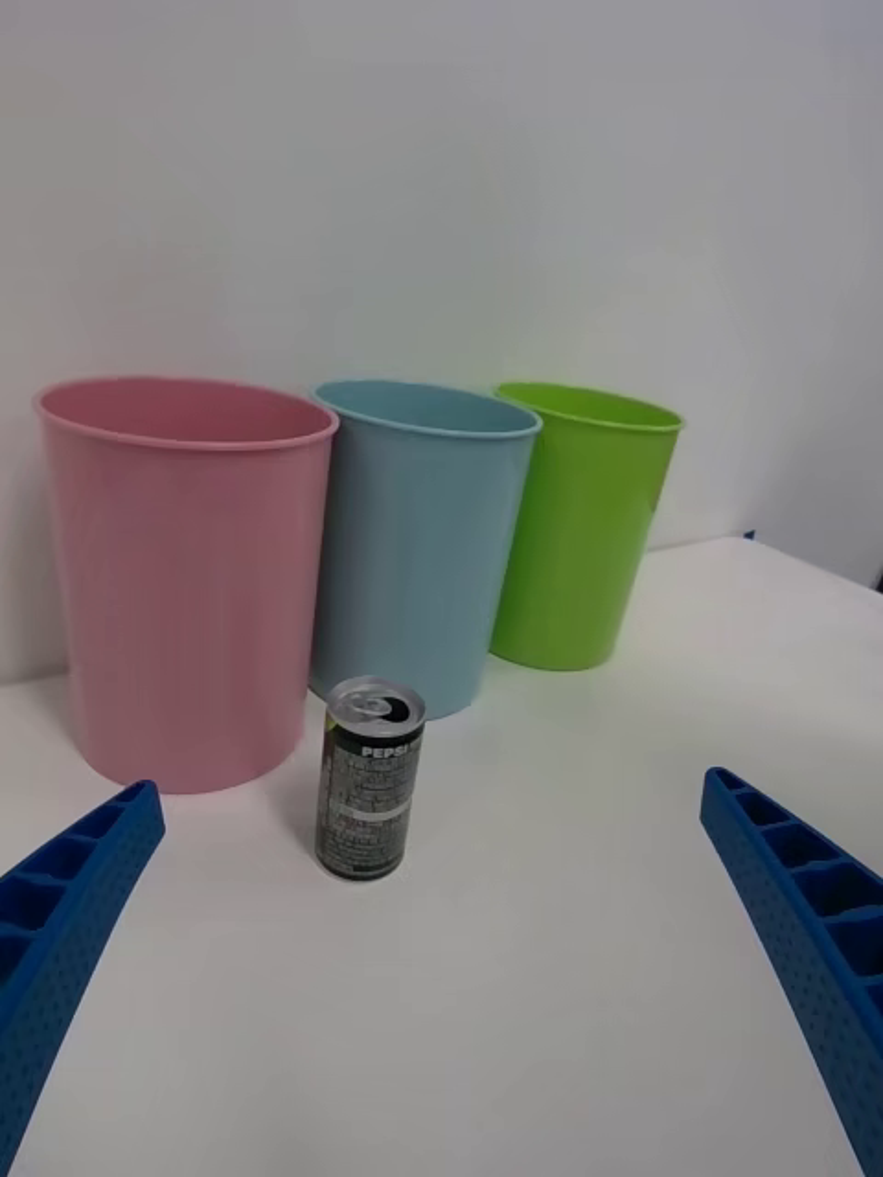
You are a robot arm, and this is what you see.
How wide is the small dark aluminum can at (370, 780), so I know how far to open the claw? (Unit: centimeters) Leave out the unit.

5.0

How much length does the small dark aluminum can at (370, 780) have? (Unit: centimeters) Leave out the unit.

10.9

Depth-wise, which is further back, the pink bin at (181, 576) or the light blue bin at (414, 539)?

light blue bin

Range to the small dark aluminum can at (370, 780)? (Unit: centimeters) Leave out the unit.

36.9

